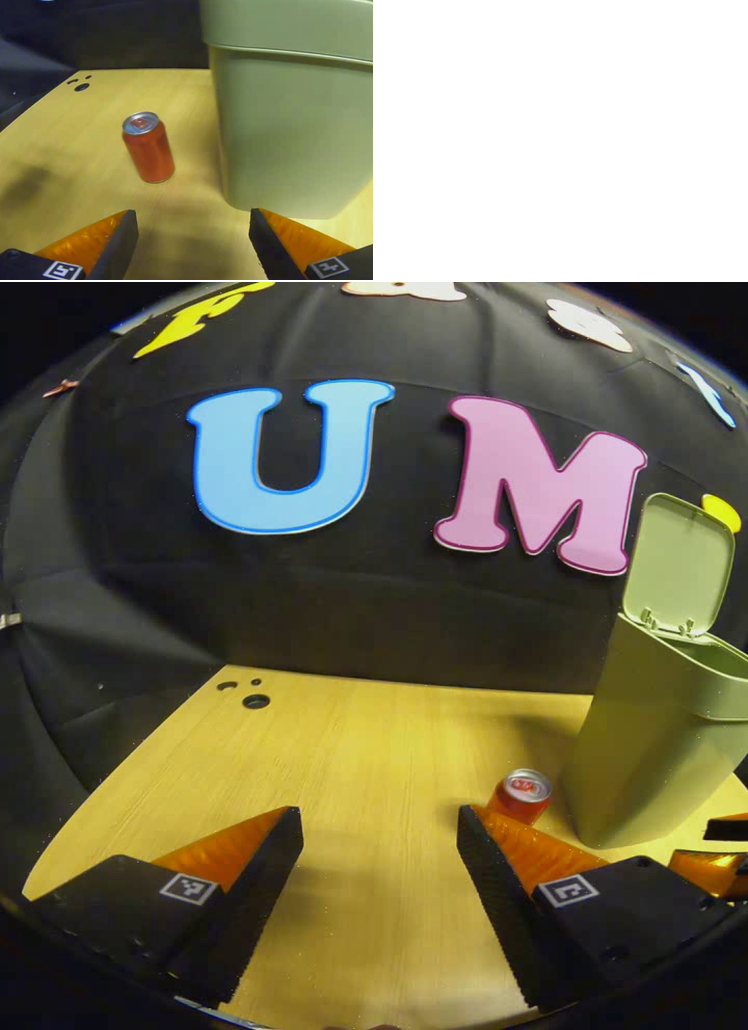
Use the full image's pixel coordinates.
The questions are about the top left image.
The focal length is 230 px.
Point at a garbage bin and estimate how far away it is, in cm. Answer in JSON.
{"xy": [304, 105], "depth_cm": 15.1}
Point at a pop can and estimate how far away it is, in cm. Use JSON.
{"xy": [148, 147], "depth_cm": 30.0}
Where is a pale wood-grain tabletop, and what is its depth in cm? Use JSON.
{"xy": [76, 169], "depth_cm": 39.0}
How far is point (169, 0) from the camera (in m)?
0.472
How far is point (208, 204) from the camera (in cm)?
30.1
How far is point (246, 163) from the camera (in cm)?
21.6
